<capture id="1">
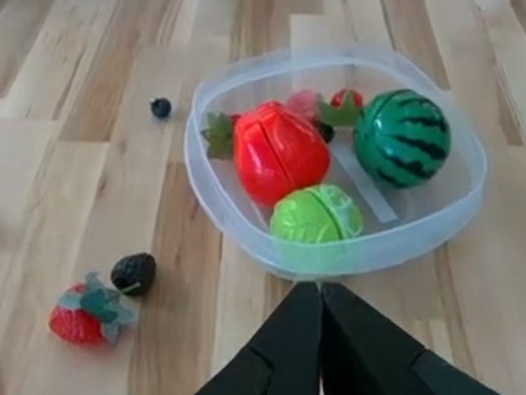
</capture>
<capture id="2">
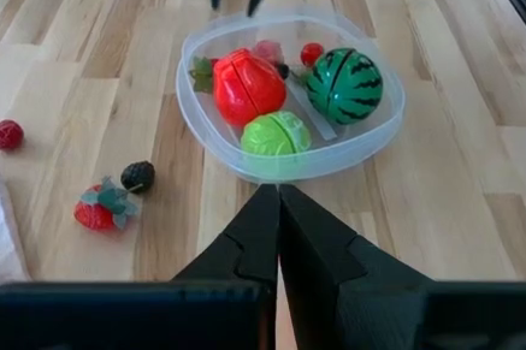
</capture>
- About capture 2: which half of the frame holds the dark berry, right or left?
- left
